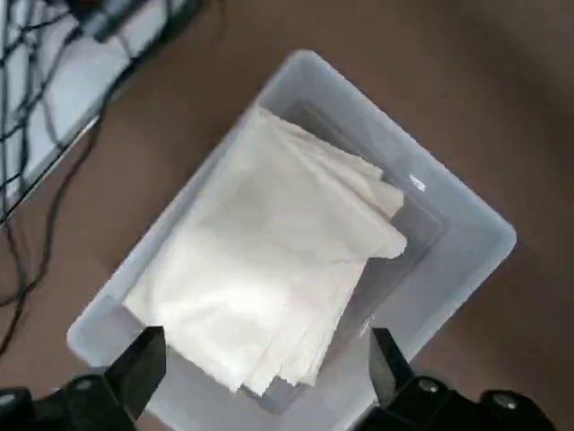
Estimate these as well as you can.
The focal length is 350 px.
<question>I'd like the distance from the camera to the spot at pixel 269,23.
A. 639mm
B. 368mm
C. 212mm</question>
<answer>B</answer>
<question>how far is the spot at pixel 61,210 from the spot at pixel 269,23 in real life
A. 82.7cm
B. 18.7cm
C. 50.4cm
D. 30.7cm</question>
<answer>D</answer>
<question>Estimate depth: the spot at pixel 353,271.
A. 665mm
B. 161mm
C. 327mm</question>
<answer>C</answer>
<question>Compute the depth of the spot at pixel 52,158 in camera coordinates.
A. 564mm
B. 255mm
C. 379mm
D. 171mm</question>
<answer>C</answer>
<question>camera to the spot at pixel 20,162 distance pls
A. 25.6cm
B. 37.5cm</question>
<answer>B</answer>
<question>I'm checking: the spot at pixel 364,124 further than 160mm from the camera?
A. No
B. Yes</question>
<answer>B</answer>
